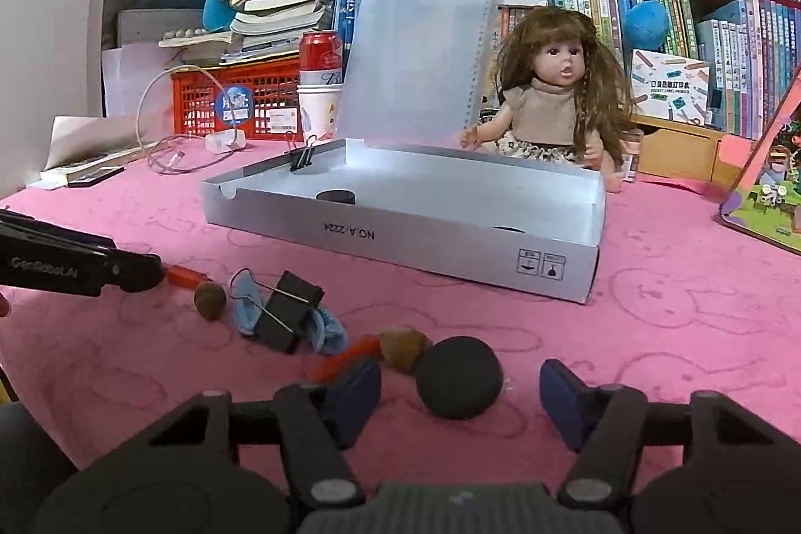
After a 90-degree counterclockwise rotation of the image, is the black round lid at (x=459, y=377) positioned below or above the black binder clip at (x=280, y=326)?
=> Above
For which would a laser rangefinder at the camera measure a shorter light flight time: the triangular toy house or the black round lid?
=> The black round lid
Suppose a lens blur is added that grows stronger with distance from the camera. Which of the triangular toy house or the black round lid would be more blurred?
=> The triangular toy house
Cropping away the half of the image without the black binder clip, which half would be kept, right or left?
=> Left
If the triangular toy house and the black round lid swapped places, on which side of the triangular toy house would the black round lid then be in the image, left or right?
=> Right
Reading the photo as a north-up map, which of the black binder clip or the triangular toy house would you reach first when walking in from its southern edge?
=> The black binder clip
